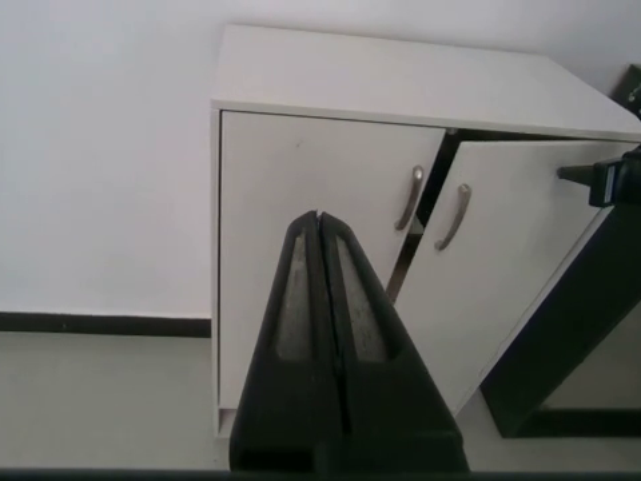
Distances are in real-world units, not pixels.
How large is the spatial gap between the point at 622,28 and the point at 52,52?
91.1cm

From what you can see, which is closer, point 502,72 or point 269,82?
point 269,82

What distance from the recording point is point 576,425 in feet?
3.874

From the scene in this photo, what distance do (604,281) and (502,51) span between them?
435mm

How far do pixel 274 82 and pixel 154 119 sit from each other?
33.6 cm

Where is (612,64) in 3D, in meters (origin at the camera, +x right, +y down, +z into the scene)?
(0.493, -0.299, 0.789)

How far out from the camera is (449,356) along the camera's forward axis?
0.818 metres

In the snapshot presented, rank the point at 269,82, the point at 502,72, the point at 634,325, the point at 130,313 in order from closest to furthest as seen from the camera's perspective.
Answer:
1. the point at 269,82
2. the point at 502,72
3. the point at 634,325
4. the point at 130,313

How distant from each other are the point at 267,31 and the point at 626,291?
71.7 centimetres

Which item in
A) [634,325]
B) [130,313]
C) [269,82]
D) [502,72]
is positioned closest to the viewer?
[269,82]

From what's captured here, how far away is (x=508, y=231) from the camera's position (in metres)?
0.624

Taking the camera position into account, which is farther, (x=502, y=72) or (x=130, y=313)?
(x=130, y=313)

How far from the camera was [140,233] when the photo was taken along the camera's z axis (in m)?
0.891

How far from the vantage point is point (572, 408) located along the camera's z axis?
3.628ft

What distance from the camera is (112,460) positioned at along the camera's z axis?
0.890 meters

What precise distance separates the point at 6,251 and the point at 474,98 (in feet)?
3.095

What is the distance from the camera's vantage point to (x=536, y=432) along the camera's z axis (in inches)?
45.24

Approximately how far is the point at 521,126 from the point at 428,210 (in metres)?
0.153

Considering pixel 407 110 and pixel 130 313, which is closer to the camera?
pixel 407 110

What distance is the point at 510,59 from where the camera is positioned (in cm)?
71.2

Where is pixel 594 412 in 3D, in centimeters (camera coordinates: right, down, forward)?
(69.4, 43.7, 116.4)

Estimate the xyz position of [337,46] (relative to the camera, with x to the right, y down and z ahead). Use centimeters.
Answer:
(2.2, -28.0, 63.6)

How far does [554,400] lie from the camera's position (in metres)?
1.055
